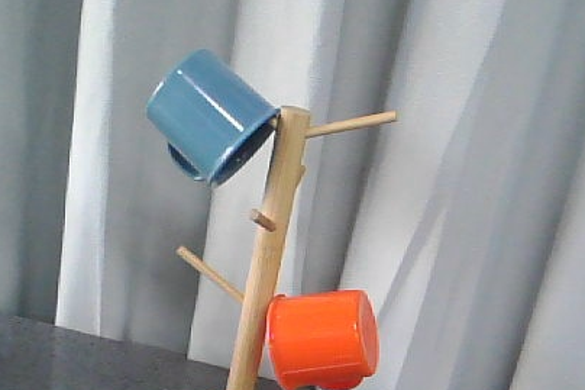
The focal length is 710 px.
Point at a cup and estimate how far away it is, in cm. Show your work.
Position in the image: (215, 119)
Opposite edges: (162, 81), (250, 155)
Span in the image = sqrt((250 - 162)^2 + (155 - 81)^2) = 115 px
Real span ≈ 7.5 cm
Depth = focal length * real span / span in the image = 710 * 7.5 / 115 = 46.3 cm
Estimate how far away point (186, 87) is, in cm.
47.5
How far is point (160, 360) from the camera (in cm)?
69.5
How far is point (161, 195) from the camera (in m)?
0.683
